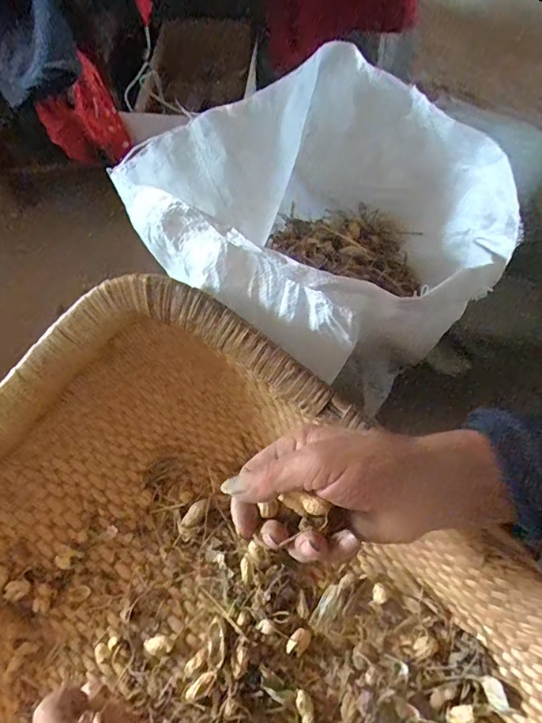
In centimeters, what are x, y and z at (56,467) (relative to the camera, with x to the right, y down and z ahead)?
(-21.0, 10.3, 47.0)

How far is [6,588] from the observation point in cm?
43.8

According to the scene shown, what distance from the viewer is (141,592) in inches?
16.94

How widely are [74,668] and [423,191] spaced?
589 millimetres

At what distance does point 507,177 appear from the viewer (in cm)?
42.9

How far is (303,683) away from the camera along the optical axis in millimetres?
401

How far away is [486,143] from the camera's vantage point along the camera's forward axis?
0.448 meters

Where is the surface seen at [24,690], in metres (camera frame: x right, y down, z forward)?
(-0.209, 0.280, 0.408)

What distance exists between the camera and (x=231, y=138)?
0.476 metres

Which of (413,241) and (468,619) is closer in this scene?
(468,619)

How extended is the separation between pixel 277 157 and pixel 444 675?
493 mm

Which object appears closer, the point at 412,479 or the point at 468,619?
the point at 412,479

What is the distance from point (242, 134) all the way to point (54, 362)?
282 millimetres

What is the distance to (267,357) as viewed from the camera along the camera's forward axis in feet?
1.250

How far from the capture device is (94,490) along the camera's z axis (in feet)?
1.555

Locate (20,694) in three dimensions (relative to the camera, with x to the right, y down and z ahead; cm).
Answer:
(-21.3, 28.2, 40.7)

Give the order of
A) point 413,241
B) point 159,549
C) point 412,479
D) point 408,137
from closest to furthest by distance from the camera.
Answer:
point 412,479
point 159,549
point 408,137
point 413,241

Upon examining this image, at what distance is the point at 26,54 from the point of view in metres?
0.792

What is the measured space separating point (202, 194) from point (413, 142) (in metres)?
0.226

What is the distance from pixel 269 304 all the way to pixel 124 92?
796 mm

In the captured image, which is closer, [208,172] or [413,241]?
[208,172]

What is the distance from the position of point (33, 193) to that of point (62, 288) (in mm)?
219

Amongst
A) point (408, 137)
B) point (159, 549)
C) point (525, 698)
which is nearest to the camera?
point (525, 698)
